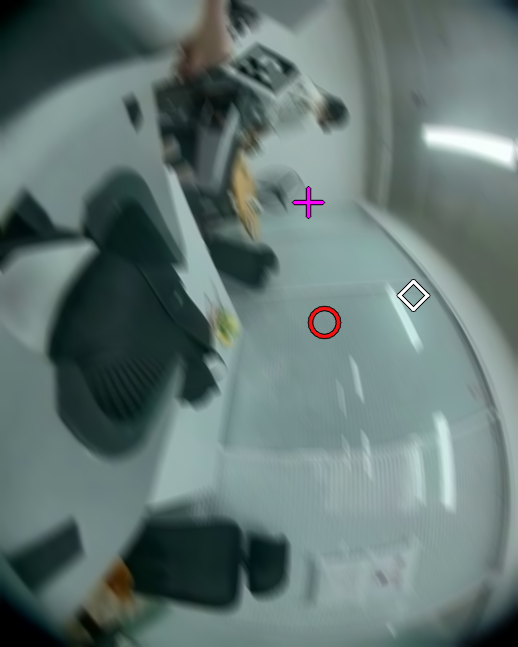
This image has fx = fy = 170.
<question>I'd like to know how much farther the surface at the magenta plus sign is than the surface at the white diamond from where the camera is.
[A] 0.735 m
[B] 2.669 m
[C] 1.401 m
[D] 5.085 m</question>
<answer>C</answer>
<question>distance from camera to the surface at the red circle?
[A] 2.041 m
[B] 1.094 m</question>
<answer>B</answer>
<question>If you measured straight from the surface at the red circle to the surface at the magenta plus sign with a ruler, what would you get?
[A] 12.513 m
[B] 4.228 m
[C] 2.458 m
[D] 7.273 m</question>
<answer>C</answer>
